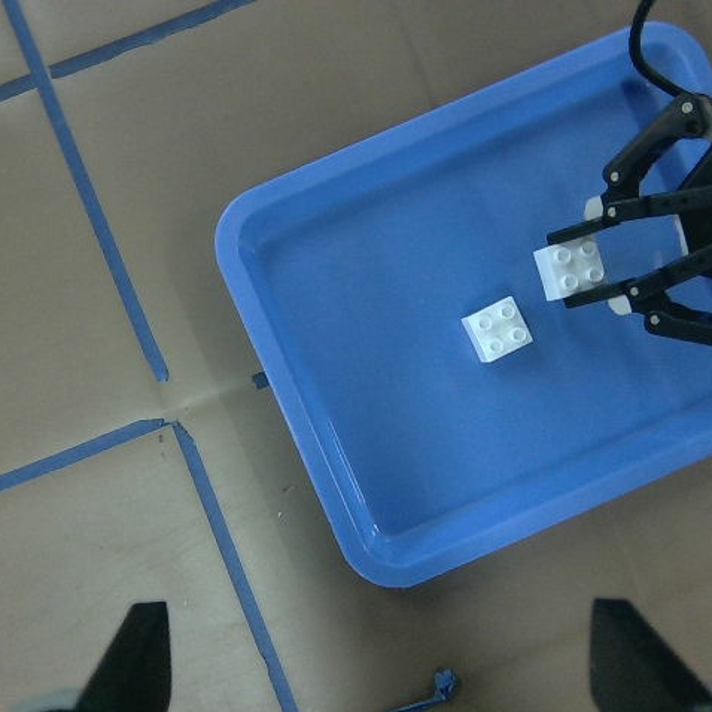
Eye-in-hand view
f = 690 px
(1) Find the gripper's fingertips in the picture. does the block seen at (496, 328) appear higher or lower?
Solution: higher
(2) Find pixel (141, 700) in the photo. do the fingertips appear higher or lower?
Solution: higher
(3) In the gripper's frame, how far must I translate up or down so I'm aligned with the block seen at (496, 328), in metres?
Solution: up 0.048 metres
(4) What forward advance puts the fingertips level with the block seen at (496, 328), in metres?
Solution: 0.289 metres
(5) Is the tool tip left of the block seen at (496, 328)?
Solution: yes
